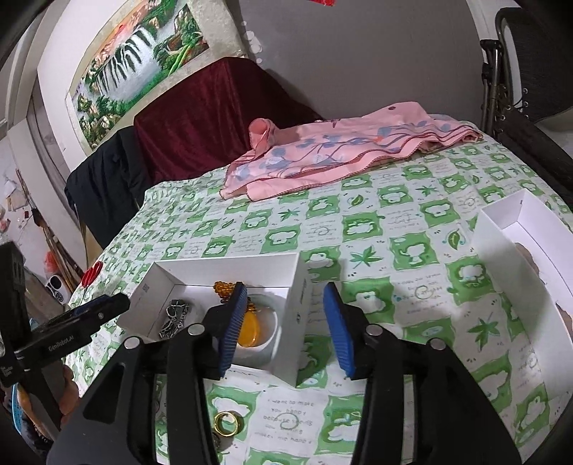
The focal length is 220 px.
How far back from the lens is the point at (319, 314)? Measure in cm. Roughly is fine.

roughly 17 cm

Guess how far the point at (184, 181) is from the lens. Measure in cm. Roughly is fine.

roughly 60 cm

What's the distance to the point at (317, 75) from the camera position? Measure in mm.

roughly 540 mm

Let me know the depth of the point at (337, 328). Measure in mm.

roughly 86 mm

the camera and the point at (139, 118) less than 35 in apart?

yes

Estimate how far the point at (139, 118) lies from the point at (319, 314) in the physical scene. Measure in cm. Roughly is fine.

roughly 76 cm

